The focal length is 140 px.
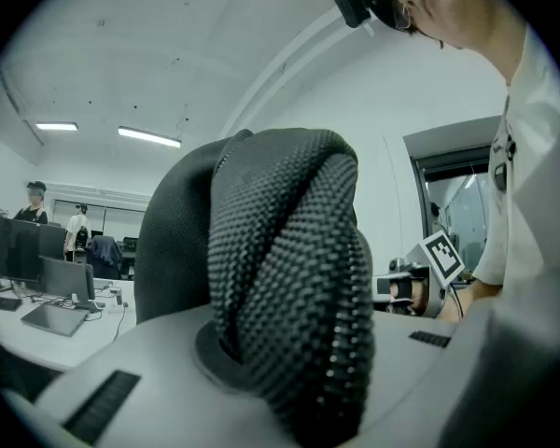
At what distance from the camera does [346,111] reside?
33.93 inches

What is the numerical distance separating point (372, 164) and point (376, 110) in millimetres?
413

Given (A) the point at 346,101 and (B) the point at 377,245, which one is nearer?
(B) the point at 377,245

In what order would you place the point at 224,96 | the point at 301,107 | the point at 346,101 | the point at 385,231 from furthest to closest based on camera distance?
the point at 224,96
the point at 301,107
the point at 346,101
the point at 385,231

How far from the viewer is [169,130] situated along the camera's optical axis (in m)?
2.033

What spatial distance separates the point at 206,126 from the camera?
218.9cm

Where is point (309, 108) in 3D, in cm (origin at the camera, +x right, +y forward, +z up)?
(30.3, 116.9, 115.9)

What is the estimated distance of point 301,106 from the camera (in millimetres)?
1265

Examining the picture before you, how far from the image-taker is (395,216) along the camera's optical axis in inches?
24.77

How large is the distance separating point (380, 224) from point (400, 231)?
0.383ft

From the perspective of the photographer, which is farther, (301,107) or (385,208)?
(301,107)

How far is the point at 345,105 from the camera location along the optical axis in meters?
0.868

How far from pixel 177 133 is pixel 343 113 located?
3032 mm

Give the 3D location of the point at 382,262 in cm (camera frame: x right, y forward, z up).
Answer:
(55.3, 65.6, -20.9)

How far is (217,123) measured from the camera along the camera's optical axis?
7.143ft

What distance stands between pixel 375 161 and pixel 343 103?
63.5 cm

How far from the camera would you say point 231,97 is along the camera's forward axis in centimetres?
169.9

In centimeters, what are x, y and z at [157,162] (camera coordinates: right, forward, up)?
(-281.7, 245.2, 141.6)

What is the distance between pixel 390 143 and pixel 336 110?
576mm

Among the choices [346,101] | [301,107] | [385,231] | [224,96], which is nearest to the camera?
[385,231]

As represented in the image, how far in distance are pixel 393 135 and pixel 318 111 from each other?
0.756 metres

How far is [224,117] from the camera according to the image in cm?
206.3

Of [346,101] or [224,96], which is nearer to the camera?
[346,101]
